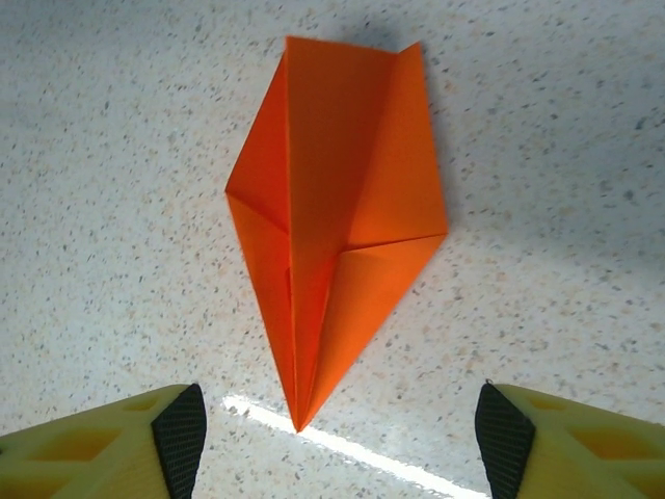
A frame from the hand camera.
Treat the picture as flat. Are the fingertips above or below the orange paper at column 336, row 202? below
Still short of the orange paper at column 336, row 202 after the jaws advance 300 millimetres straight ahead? no
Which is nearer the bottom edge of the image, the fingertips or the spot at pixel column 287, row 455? the spot at pixel column 287, row 455
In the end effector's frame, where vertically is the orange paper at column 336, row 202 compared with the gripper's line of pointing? 7 millimetres up
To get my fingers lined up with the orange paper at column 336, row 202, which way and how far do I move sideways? 1 millimetre left
